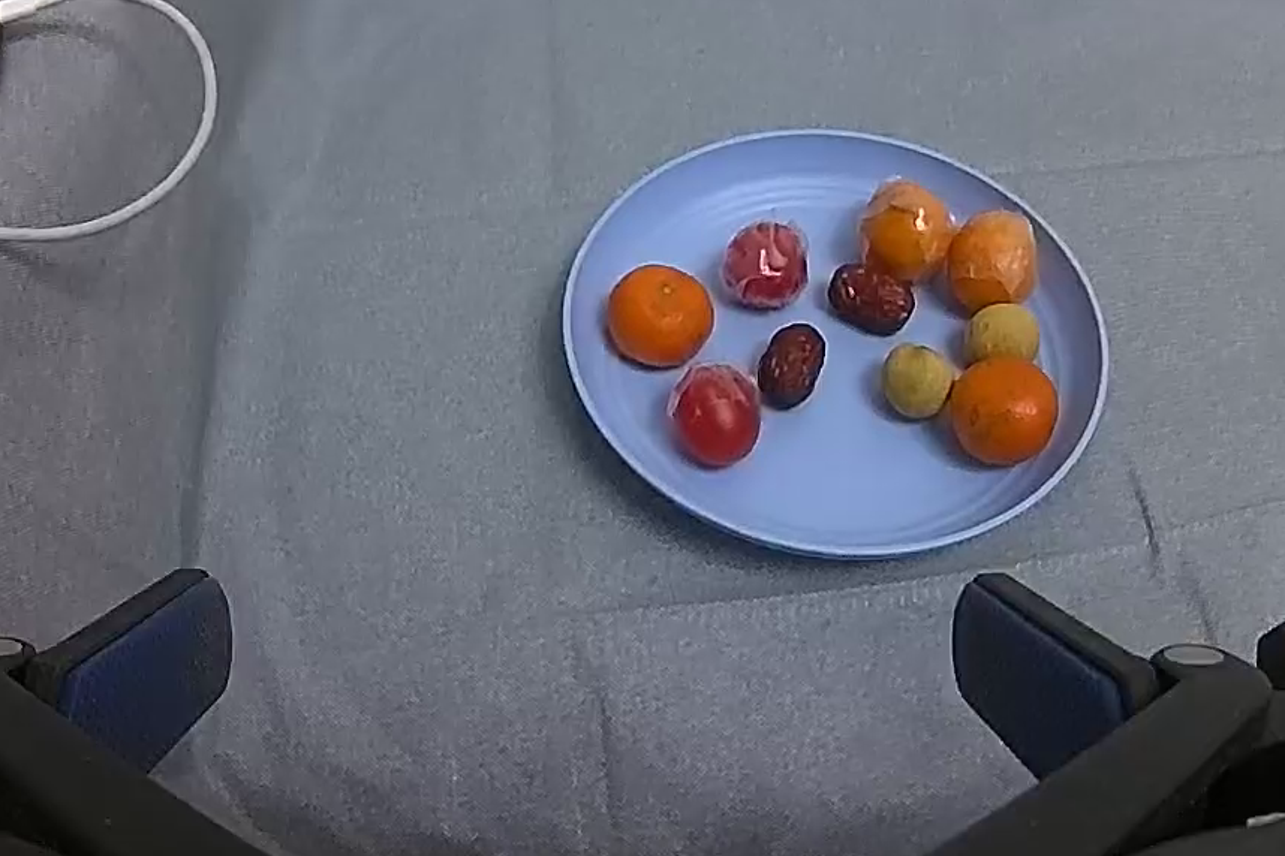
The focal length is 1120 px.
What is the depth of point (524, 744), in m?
0.328
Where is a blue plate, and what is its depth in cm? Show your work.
Pixel: (843, 479)
Endpoints: (564, 308), (1107, 380)
Size in pixels = sqrt((1107 - 564)^2 + (380 - 308)^2) = 548 px
Real size: about 20.2 cm
Distance = focal length * real size / size in pixels = 1120 * 20.2 / 548 = 41.3 cm
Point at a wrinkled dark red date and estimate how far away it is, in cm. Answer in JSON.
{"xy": [794, 358], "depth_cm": 39.0}
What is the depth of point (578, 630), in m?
0.351
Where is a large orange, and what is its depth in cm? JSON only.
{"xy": [993, 256], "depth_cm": 40.3}
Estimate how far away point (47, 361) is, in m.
0.300
